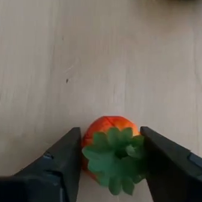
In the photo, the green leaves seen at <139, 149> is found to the right of the gripper.
